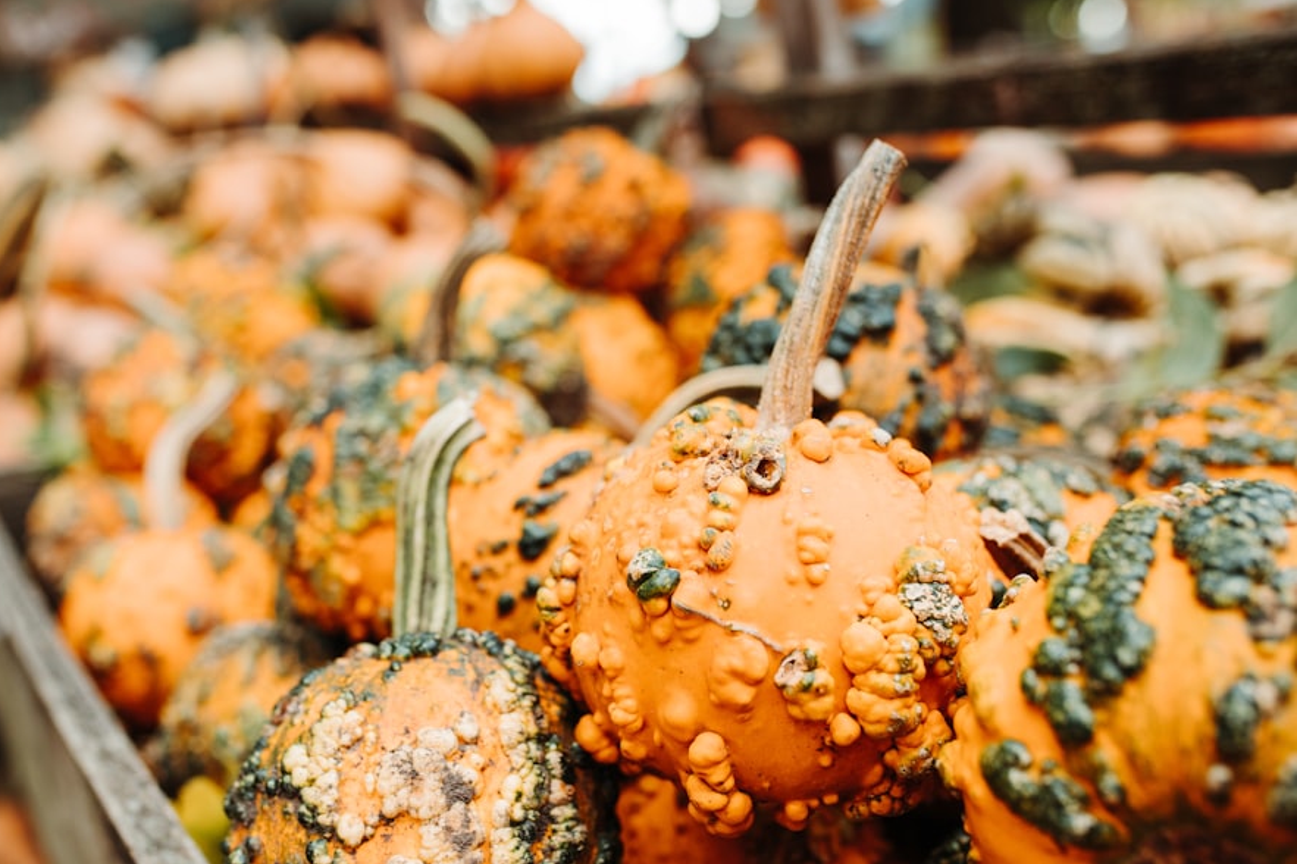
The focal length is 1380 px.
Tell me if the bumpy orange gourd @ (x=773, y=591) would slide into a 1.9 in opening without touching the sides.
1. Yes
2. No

2. No

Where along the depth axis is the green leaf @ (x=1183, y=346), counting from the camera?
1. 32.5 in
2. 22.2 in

2. 22.2 in

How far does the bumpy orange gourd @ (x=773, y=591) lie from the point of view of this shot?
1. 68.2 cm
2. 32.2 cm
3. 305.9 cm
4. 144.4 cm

2. 32.2 cm

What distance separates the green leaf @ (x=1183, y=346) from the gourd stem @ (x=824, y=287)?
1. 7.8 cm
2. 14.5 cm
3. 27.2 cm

3. 27.2 cm

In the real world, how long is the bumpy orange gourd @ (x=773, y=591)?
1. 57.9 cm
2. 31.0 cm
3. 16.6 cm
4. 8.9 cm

3. 16.6 cm

